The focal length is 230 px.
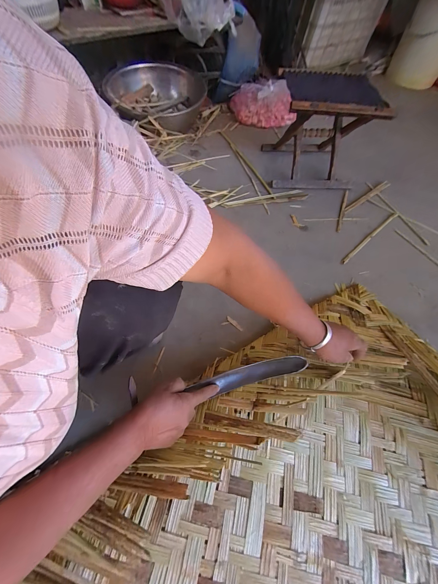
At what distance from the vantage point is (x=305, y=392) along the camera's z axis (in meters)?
0.423

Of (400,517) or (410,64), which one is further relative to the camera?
(410,64)

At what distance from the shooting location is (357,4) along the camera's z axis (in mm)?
973

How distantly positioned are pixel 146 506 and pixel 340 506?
1.109 ft

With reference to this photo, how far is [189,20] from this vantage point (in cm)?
78.7

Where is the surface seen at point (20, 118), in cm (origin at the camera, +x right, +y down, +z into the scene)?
(-7.8, -6.8, 9.2)

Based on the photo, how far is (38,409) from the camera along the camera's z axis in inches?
7.76

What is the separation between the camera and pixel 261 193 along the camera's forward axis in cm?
80.1

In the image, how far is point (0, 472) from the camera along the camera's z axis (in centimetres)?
18.7

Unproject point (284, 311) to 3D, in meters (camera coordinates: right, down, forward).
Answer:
(0.093, 0.028, 0.336)

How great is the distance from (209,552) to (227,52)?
1.409 meters

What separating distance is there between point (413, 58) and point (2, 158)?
1679mm

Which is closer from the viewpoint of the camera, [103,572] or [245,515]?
[103,572]

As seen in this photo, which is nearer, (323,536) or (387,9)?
(323,536)

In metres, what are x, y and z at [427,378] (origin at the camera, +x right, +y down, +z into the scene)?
(0.365, 0.151, 0.411)

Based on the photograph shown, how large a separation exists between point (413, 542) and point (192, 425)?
416 millimetres

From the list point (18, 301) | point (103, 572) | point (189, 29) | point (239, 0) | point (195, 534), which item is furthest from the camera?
point (239, 0)

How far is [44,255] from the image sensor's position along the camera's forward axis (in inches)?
4.93

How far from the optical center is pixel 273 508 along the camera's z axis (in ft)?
1.327

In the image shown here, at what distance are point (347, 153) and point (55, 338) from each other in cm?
98.9

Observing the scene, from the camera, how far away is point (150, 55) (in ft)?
3.068

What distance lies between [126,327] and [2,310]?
73 mm

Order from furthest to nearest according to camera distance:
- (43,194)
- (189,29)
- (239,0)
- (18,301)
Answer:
(239,0) > (189,29) > (18,301) > (43,194)
